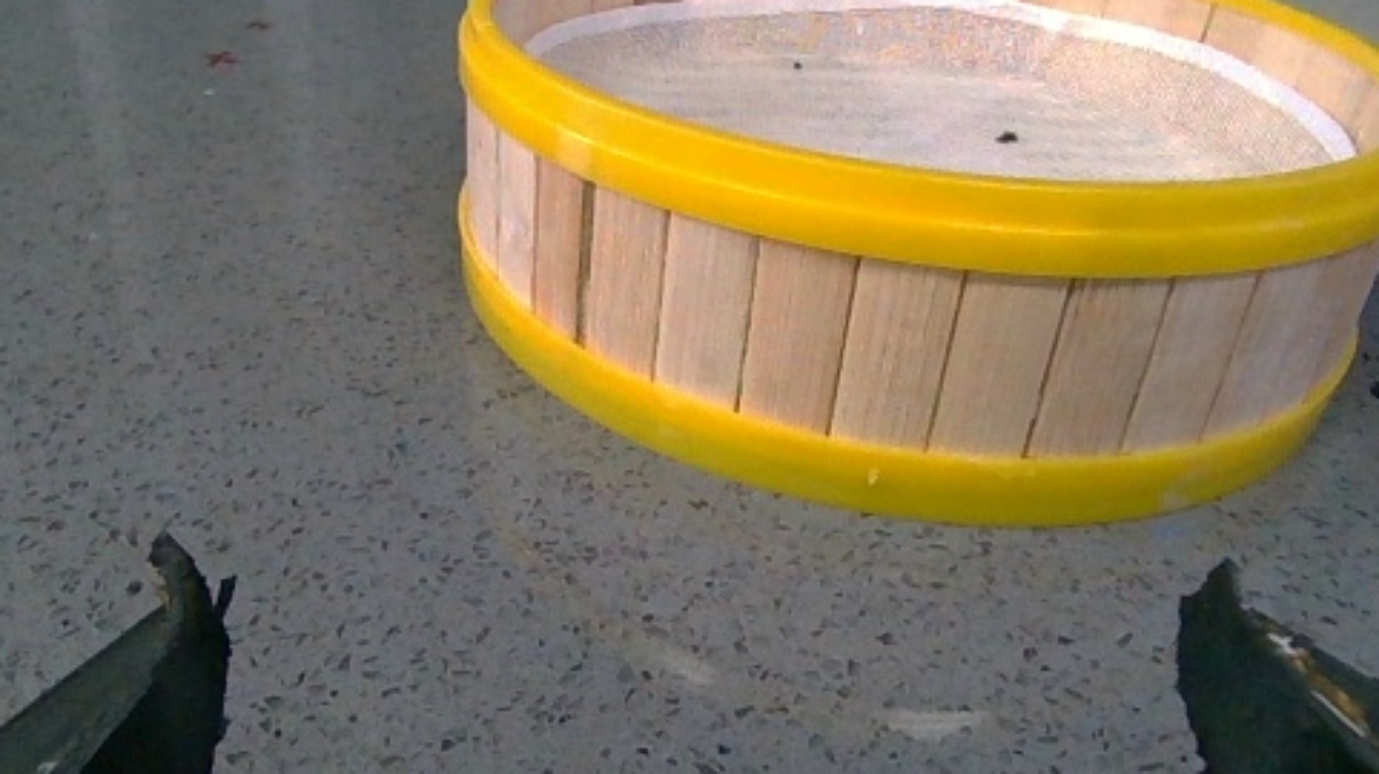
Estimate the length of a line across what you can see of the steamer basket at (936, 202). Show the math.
Real span ≈ 18.7 cm
Edge pixels: (466, 174), (1378, 273)
Span in pixels = sqrt((1378 - 466)^2 + (273 - 174)^2) = 917 px
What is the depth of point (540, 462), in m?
0.228
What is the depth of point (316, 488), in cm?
21.9
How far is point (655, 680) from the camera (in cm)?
18.1
